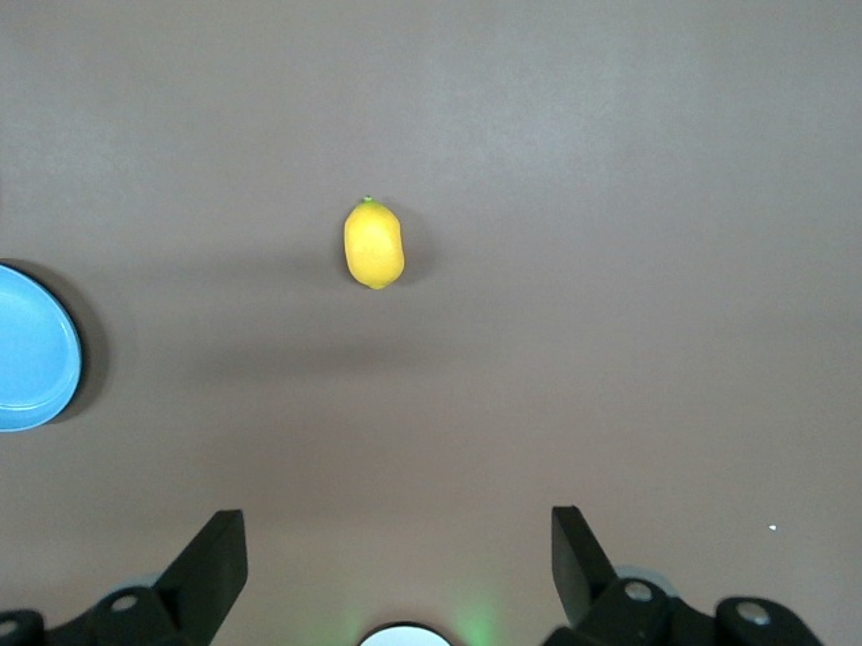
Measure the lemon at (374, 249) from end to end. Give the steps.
True size ≈ 8.6 cm
Edges: (374, 201), (374, 288)
Apparent size = 288 - 201 = 87 px
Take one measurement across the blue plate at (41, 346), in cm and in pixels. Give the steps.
True size ≈ 16.1 cm
Edges: (41, 285), (41, 424)
Apparent size = 424 - 285 = 139 px
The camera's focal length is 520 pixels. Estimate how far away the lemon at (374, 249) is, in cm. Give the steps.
Distance = focal length * true size / apparent size = 520 * 8.6 / 87 = 51.4 cm
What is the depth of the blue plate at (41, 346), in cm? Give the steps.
Distance = focal length * true size / apparent size = 520 * 16.1 / 139 = 60.2 cm
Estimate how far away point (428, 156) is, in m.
0.54
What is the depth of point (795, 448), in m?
0.62
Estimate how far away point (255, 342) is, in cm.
58.8
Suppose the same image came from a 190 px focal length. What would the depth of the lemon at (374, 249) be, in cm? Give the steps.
Distance = focal length * true size / apparent size = 190 * 8.6 / 87 = 18.8 cm
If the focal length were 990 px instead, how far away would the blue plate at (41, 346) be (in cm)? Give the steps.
Distance = focal length * true size / apparent size = 990 * 16.1 / 139 = 114.7 cm
